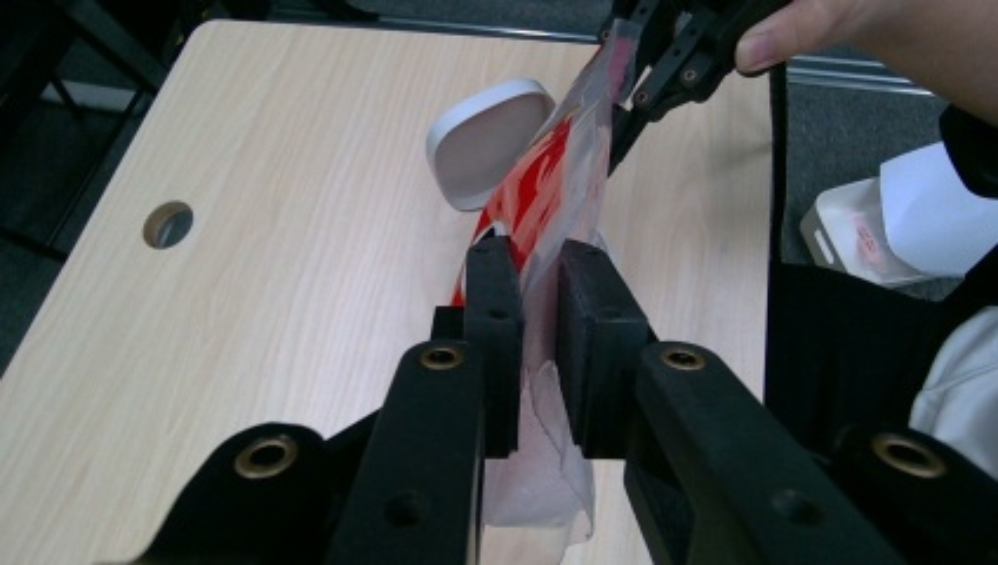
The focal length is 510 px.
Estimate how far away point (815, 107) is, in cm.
114.0
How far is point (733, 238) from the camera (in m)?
0.399
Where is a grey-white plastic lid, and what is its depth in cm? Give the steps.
Location: (478, 135)
Endpoints: (441, 188), (522, 78)
Size in pixels = sqrt((522 - 441)^2 + (188 - 78)^2) = 137 px
Actual size: about 7.3 cm
Depth = focal length * actual size / size in pixels = 510 * 7.3 / 137 = 27.2 cm
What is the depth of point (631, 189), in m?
0.425
